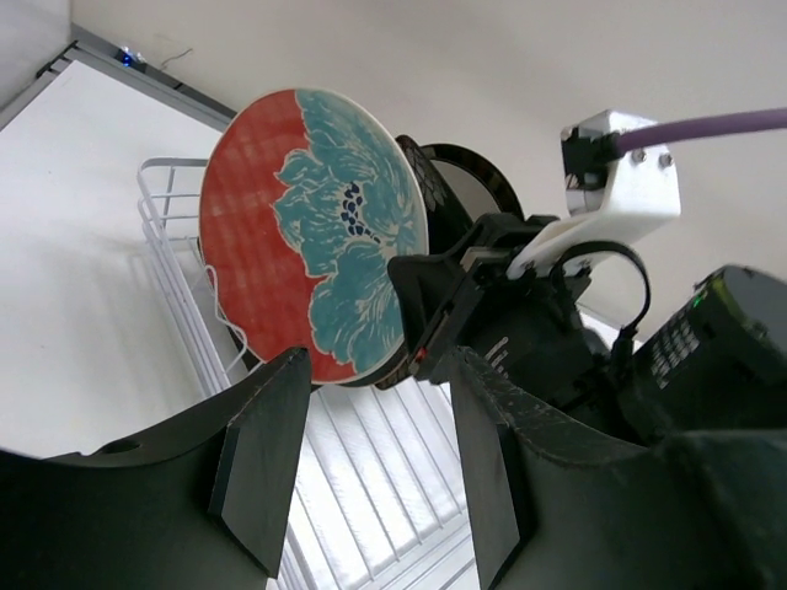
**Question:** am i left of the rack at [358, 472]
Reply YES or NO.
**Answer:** NO

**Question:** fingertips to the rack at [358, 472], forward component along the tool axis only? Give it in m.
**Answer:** 0.08

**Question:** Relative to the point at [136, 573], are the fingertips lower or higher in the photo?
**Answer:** higher

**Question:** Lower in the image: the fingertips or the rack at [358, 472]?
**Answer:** the rack at [358, 472]

